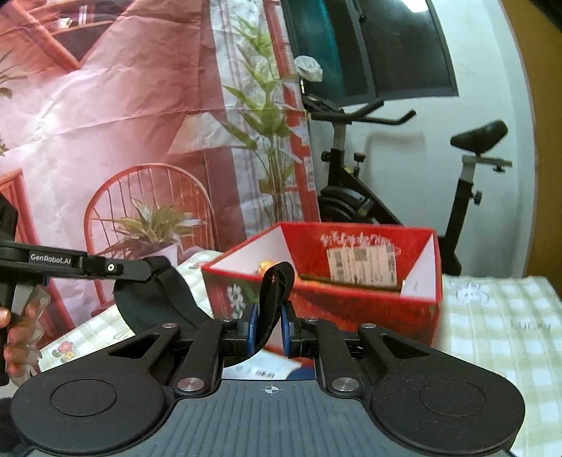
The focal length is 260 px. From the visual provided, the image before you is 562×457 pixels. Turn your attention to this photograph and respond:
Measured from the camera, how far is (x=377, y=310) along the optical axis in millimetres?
235

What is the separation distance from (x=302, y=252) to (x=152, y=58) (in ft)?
2.339

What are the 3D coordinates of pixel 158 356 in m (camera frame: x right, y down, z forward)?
(-0.033, 0.033, 0.068)

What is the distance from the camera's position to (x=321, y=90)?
1.445m

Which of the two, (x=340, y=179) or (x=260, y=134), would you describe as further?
(x=340, y=179)

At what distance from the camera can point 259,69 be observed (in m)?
0.835

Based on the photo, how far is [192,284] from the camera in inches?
23.94

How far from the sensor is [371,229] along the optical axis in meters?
0.434

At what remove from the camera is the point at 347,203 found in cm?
112.8

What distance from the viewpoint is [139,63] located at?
56.1 cm

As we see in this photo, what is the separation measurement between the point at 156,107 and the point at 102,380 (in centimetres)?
78.1

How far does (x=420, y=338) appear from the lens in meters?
0.219

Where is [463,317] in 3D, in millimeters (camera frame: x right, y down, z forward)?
(317, 117, 330)

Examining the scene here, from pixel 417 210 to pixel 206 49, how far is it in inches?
45.78

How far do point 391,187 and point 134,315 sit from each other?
51.51 inches

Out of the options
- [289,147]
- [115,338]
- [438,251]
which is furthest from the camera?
[289,147]

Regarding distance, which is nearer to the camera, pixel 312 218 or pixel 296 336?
pixel 296 336

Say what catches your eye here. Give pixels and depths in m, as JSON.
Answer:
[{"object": "barcode label", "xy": [362, 267], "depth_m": 0.462}, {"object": "white-labelled packet", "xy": [267, 369], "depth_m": 0.271}, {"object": "open red strawberry box", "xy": [351, 309], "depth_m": 0.250}, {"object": "exercise bike", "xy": [351, 197], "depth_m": 1.107}]
